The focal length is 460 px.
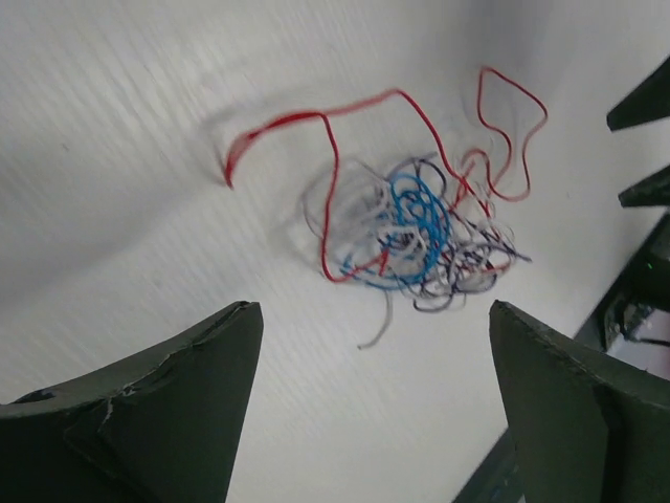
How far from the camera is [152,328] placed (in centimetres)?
19.4

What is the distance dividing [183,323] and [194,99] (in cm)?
9.2

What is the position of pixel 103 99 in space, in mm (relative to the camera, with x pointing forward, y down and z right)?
(164, -52, -79)

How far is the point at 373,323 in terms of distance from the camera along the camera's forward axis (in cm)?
27.1

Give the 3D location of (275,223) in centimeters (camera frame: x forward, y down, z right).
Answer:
(21.5, -1.3, -2.7)

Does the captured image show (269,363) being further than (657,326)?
No

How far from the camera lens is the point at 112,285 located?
18.1cm

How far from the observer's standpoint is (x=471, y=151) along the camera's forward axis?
0.28 meters

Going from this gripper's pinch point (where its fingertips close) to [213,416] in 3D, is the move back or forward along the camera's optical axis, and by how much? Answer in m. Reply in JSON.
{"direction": "back", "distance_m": 0.038}

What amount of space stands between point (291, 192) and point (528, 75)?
19.7cm

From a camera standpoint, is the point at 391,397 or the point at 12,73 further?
the point at 391,397

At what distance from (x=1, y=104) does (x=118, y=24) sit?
0.04 metres

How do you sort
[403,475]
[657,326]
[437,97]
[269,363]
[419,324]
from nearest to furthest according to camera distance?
[269,363], [437,97], [419,324], [403,475], [657,326]

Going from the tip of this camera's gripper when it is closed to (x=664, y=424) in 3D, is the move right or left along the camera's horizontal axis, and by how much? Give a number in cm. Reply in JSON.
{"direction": "right", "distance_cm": 2.9}

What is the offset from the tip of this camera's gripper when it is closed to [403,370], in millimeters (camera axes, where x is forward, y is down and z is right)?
(151, 59, 33)

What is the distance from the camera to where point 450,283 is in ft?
1.00

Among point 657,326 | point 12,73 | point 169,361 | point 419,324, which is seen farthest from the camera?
point 657,326

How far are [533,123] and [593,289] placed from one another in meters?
0.23

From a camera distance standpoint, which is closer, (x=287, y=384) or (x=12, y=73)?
(x=12, y=73)

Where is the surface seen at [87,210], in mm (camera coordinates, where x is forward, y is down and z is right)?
(170, -15, -87)

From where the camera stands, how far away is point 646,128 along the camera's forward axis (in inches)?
17.28

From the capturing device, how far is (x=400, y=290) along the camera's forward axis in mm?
277

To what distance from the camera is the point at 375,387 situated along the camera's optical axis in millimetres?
287

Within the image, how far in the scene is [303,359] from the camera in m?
0.25

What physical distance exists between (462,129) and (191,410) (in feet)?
0.77

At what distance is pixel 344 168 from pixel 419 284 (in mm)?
98

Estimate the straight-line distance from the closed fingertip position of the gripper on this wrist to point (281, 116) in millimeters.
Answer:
103
